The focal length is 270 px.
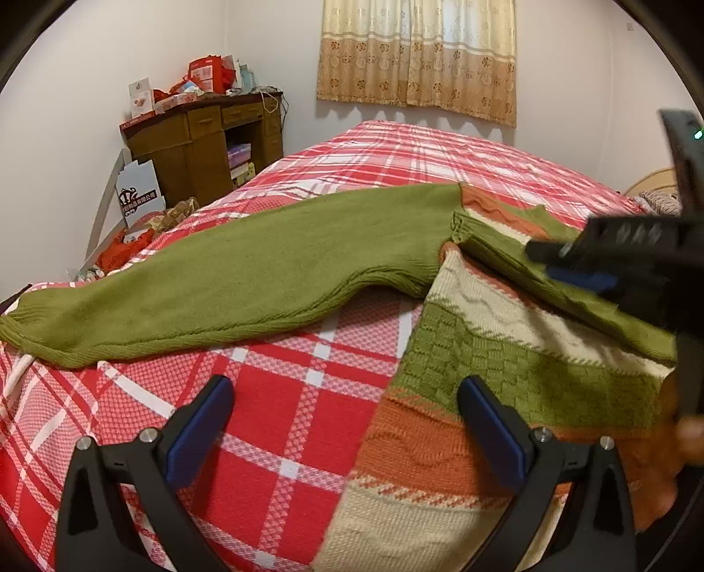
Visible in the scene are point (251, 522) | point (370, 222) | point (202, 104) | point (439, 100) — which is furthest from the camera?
point (439, 100)

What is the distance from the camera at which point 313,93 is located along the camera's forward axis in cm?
165.5

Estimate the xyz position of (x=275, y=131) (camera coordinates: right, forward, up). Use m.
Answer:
(-0.533, 1.774, 1.319)

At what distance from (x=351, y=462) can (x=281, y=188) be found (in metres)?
0.248

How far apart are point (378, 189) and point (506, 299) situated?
0.510ft

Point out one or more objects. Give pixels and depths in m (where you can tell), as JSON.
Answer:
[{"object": "knit sweater", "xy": [484, 352], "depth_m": 0.119}, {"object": "brown wooden desk", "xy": [198, 141], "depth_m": 1.070}, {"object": "white carton", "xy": [141, 193], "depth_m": 1.153}, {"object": "beige curtain", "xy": [418, 53]}]

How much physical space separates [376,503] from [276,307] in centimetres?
9.7

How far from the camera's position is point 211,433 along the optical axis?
81mm

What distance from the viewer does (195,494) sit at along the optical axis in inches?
2.80

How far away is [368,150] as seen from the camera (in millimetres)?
449

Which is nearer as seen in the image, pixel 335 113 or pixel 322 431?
pixel 322 431

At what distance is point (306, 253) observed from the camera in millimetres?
163

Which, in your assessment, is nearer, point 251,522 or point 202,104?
point 251,522

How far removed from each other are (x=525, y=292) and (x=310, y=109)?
223.8cm

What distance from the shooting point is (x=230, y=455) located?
3.37 inches

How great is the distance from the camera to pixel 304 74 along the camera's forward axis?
1544 mm

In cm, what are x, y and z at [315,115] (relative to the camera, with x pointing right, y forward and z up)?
(-22.6, 178.6, 147.9)

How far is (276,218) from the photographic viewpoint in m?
0.202
